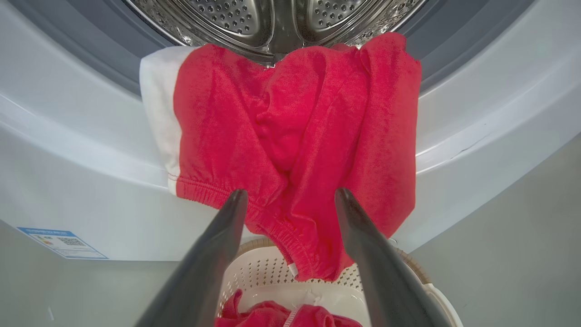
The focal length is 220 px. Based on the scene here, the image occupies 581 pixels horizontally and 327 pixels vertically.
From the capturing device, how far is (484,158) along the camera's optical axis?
22.9 cm

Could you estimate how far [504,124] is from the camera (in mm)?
192

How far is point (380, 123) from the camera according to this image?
15.8cm

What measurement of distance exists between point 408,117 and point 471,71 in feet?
0.24

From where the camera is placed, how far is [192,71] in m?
0.15

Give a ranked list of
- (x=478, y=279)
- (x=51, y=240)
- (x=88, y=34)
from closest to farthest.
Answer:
1. (x=88, y=34)
2. (x=51, y=240)
3. (x=478, y=279)

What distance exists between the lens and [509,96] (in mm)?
180

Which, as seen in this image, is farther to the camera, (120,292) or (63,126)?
(120,292)

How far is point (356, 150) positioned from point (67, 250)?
0.51 meters

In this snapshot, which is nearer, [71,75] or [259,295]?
[71,75]

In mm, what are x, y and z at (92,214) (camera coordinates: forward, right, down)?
(271, -257, 50)

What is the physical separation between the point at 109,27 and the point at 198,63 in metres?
0.08

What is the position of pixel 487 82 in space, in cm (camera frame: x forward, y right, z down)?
(17.8, 16.2, -7.8)

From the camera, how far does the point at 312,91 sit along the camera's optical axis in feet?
0.55

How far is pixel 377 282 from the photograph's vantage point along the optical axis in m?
0.06

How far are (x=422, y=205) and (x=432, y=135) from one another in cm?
12.3

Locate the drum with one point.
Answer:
(253, 17)

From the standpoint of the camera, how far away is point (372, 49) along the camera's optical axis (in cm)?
15.5
